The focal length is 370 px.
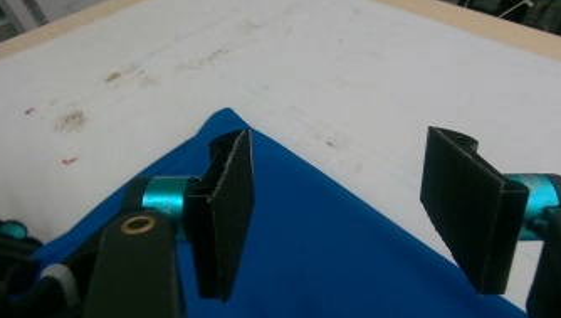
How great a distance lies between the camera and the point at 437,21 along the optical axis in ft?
1.255

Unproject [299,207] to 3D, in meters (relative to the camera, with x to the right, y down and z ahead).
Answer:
(0.013, 0.031, 0.234)

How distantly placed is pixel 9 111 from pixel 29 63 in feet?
0.288

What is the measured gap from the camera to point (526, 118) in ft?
0.879

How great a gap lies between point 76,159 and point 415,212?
26.2 cm

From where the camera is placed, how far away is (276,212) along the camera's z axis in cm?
23.5

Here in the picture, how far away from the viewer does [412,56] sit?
34.1 centimetres

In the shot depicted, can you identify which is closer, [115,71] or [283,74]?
[283,74]

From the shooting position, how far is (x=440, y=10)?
0.398m

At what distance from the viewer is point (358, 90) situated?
1.040 feet

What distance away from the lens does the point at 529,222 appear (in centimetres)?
7.3

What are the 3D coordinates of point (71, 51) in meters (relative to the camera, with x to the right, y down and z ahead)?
(-0.236, -0.122, 0.425)

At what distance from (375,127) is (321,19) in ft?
0.609

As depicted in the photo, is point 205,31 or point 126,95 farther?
point 205,31

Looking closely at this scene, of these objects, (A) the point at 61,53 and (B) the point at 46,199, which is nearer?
(B) the point at 46,199

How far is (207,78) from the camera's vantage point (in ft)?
1.170

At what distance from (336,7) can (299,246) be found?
314mm
